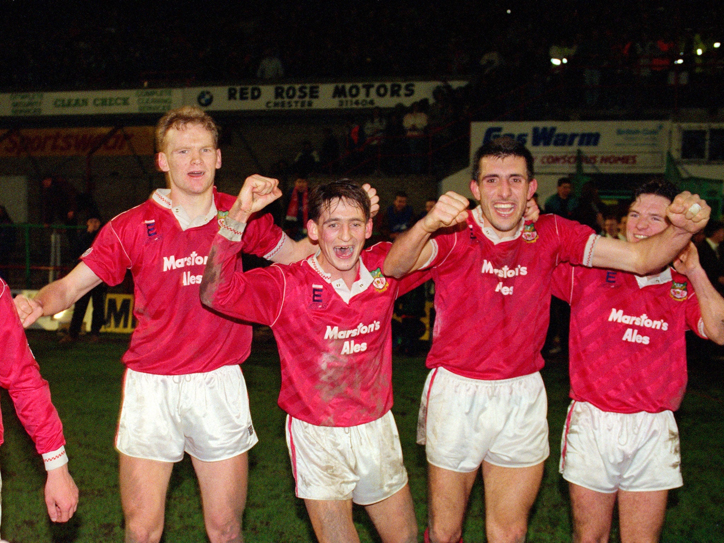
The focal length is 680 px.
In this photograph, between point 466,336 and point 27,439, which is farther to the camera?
point 27,439

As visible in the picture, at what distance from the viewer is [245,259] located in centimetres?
927

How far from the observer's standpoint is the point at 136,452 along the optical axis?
3.44 meters

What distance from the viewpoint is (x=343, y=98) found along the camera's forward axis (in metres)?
17.9

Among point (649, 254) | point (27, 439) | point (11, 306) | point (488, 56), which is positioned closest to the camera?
point (11, 306)

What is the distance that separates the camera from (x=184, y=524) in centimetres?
464

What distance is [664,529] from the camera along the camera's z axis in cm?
464

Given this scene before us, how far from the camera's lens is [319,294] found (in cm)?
328

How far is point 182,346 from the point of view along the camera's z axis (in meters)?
3.49

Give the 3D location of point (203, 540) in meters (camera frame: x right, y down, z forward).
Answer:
(-1.03, 1.75, 4.42)

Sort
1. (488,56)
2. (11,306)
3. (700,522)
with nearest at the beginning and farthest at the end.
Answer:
(11,306) → (700,522) → (488,56)

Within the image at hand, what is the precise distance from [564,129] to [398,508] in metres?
11.4

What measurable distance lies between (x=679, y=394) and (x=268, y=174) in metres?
14.4

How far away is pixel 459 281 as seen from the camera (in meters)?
3.59

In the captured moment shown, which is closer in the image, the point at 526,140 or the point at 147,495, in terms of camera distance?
the point at 147,495

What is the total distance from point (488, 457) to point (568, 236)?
124 cm

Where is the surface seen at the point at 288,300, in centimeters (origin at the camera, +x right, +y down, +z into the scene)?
(-35, 14, 325)

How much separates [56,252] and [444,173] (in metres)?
8.17

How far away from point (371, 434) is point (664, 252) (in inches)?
64.0

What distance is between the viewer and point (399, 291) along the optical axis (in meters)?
3.55

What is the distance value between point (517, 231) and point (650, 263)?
27.2 inches

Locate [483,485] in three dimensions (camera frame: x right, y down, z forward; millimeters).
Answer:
(981, 1737, 5488)

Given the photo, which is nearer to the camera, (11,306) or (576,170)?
(11,306)
